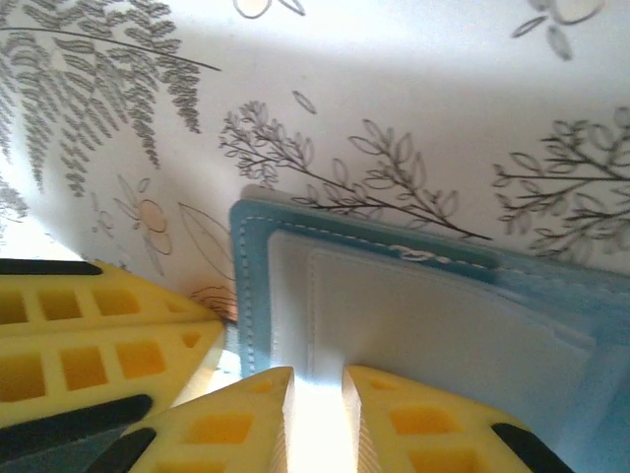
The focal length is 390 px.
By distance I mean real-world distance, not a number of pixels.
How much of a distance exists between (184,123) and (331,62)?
0.041 meters

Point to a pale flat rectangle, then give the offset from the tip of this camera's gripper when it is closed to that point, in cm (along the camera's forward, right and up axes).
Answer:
[423, 330], offset (-1.5, 2.0, 1.6)

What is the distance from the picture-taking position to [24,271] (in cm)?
9.0

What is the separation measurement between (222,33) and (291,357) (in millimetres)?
77

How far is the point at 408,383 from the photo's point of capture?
7.8 centimetres

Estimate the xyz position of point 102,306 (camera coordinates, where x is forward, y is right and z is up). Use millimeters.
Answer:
(97, -55, -18)

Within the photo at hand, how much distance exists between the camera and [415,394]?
74 mm

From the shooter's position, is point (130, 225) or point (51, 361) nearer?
point (51, 361)

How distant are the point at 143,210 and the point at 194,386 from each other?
0.053 m

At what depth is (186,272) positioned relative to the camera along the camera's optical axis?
4.51 inches

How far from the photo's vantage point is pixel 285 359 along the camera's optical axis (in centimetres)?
10.2

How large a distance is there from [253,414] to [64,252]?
4.76 inches

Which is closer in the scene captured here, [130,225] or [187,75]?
[187,75]

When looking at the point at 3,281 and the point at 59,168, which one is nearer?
the point at 3,281

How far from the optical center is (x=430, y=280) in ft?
0.241

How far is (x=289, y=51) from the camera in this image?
0.071m

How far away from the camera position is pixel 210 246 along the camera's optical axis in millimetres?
104

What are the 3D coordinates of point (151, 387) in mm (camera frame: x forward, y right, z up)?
(81, -36, -32)
